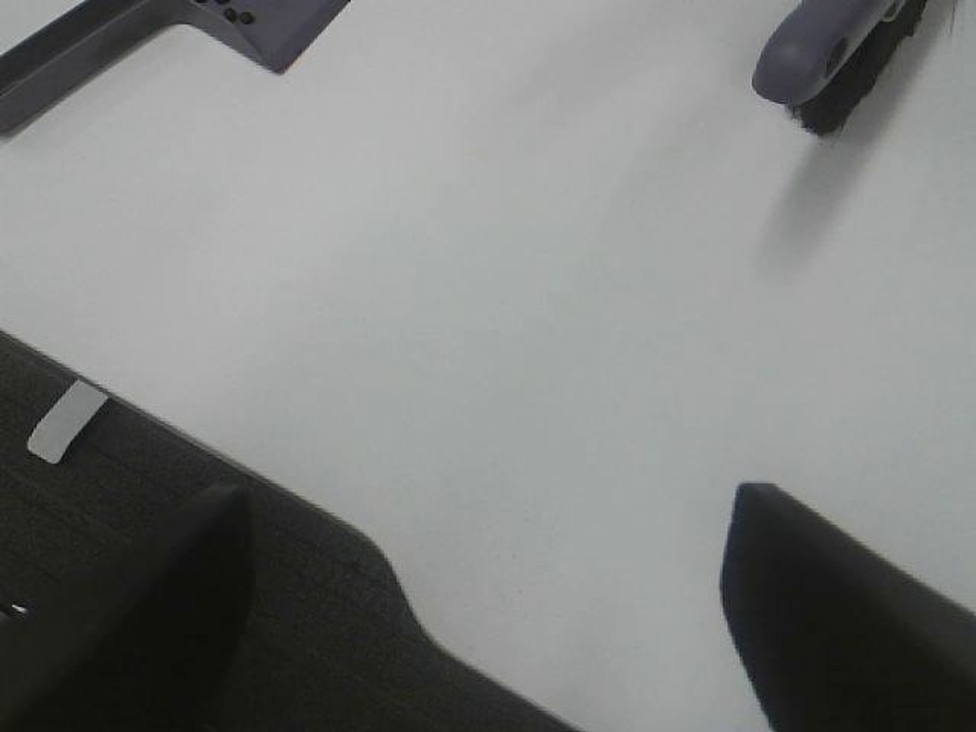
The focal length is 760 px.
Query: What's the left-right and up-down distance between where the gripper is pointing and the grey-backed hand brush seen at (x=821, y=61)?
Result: Right: 136 mm, up: 66 mm.
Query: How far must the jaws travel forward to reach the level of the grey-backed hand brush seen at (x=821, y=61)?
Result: 221 mm.
